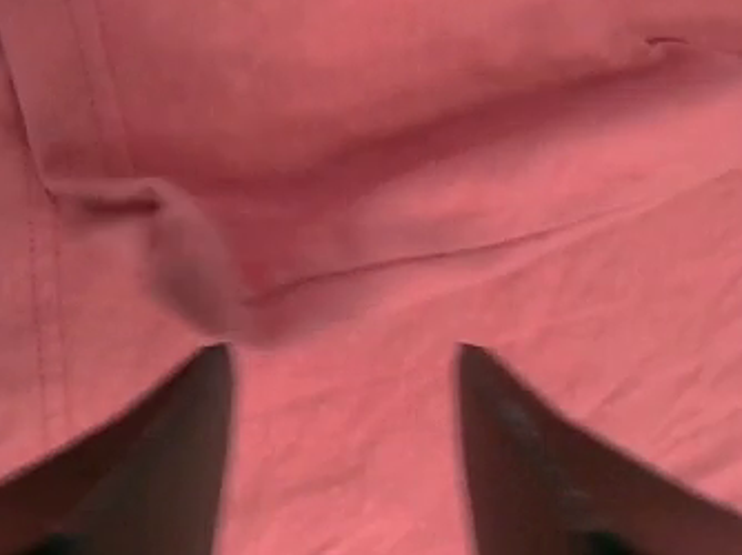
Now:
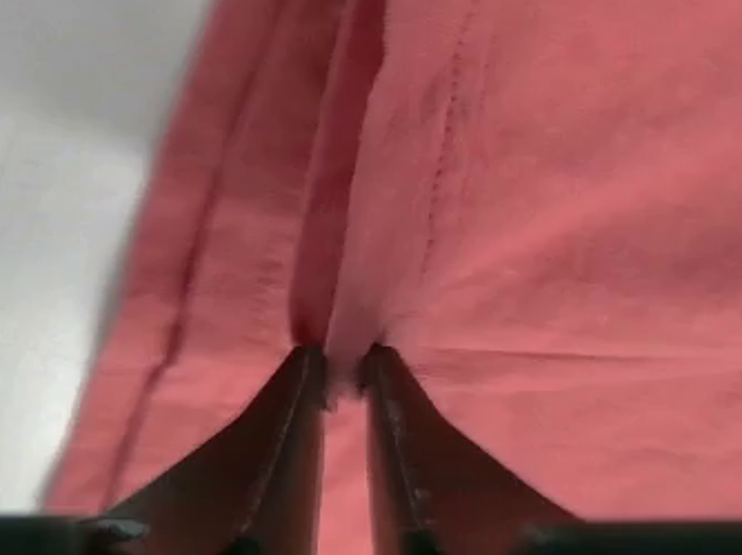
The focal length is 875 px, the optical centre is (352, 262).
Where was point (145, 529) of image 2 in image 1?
on the gripper
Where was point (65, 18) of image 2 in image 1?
out of view
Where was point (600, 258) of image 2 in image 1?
[323, 193]
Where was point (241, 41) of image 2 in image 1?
out of view
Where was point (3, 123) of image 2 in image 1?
out of view
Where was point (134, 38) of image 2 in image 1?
out of view
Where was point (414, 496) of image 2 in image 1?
on the gripper
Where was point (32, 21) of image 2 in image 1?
out of view
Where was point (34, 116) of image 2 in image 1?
out of view
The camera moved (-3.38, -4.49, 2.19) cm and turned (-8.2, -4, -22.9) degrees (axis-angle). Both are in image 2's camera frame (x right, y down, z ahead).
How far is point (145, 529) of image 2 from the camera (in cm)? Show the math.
Same point in image 1: it moves with the camera, so can't triangulate
Depth by eye ≈ 7.3 cm
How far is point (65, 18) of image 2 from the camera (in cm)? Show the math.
Same point in image 1: out of view, so can't triangulate
Depth by eye ≈ 14.8 cm
